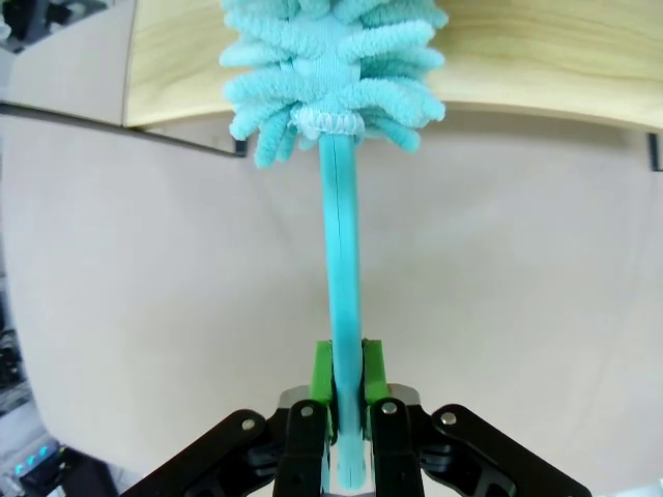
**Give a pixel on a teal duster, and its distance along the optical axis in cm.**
(341, 300), 12.2 centimeters

